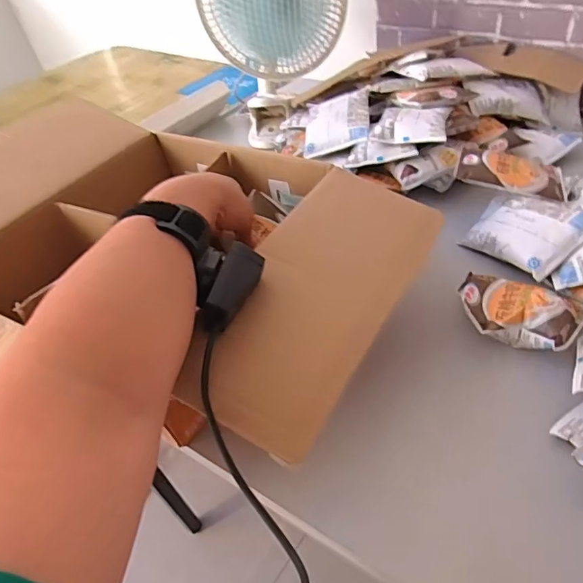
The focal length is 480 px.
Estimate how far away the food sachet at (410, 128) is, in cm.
63.5
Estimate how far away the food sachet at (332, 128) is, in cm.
70.1
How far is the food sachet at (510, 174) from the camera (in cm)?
60.1
